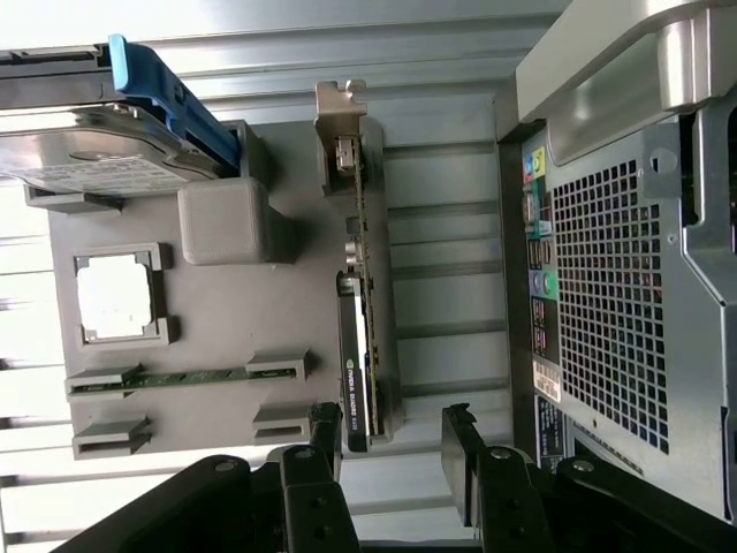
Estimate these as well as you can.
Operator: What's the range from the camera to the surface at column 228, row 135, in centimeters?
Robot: 24.0 centimeters.
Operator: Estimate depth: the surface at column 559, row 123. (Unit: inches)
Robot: 9.2 inches.
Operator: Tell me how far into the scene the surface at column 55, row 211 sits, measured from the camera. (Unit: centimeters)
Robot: 29.1 centimeters.
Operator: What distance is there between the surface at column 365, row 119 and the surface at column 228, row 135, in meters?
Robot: 0.093 meters.
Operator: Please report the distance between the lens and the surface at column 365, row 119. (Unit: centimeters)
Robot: 29.2 centimeters.
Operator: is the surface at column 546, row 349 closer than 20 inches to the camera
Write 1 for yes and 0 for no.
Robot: 1
